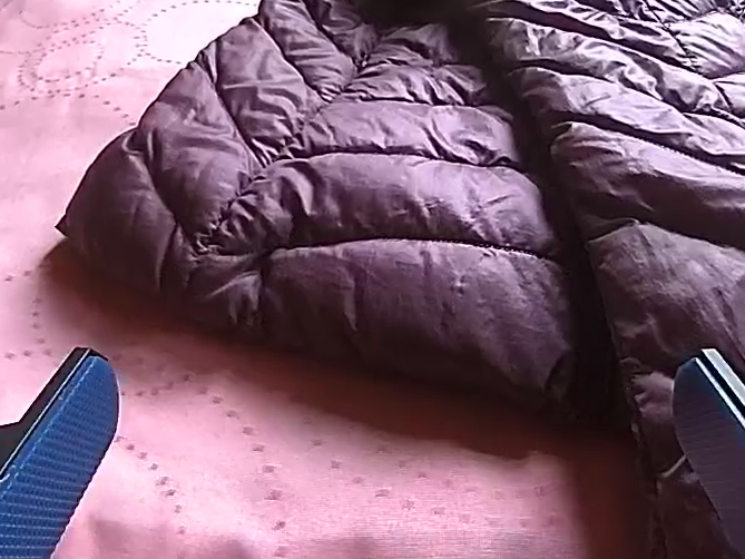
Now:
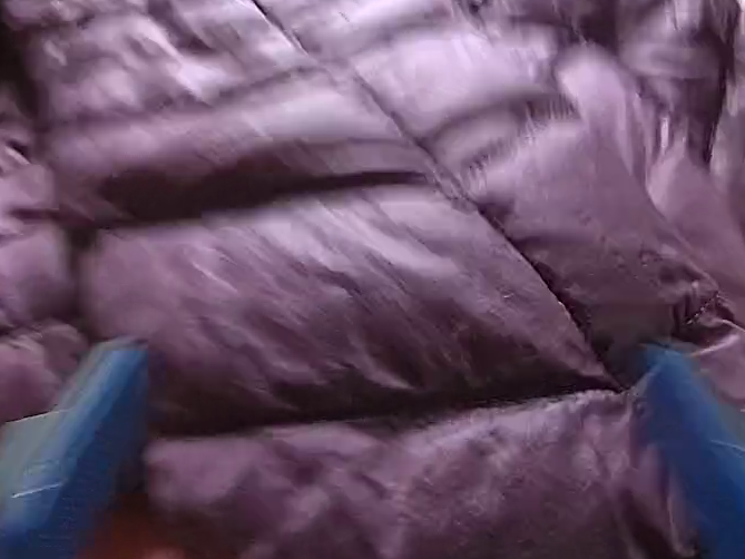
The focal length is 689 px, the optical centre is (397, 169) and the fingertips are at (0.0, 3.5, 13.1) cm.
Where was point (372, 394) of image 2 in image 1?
out of view
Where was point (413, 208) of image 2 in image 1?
out of view
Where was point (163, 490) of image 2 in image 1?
[653, 407]
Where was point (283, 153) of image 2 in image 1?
out of view
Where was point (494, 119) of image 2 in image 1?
out of view
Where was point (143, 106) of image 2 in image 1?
[654, 129]
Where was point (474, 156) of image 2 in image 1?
out of view
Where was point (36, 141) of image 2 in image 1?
[485, 95]
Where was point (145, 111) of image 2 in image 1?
[656, 134]
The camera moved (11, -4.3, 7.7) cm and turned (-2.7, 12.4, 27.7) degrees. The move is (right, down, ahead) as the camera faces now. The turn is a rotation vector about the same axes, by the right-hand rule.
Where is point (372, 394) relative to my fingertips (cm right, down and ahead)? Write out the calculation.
Match in image 1: out of view, so can't triangulate
Estimated depth ≈ 13.3 cm
Right of the camera ≈ -0.5 cm
Down from the camera ≈ 4.5 cm
Offset = (right, down, depth) − fingertips = (-0.5, 4.5, 13.3) − (0.0, 3.5, 13.1) = (-0.5, 1.0, 0.2) cm
Between the fingers? maybe
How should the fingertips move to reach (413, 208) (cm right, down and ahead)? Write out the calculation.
Match in image 1: out of view, so can't triangulate
Estimated depth ≈ 14.8 cm
Right of the camera = (x − centre x) × depth ÷ focal length = (413 − 397) × 14.8 ÷ 689 = 0.3 cm
Down from the camera = (y − centre y) × depth ÷ focal length = (208 − 169) × 14.8 ÷ 689 = 0.8 cm
Offset = (right, down, depth) − fingertips = (0.3, 0.8, 14.8) − (0.0, 3.5, 13.1) = (0.3, -2.7, 1.7) cm
Between the fingers? no
